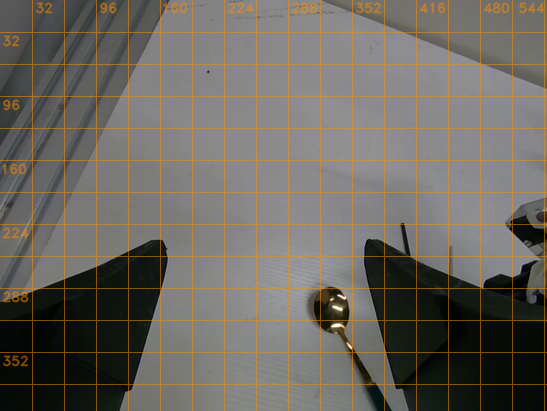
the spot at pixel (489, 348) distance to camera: 6.3 cm
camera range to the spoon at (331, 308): 32.9 cm
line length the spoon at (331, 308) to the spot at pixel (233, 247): 11.7 cm
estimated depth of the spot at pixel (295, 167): 39.8 cm
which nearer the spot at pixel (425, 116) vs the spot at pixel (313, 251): the spot at pixel (313, 251)
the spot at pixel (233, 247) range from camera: 34.6 cm
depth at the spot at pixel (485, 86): 53.8 cm
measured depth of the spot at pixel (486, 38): 53.0 cm
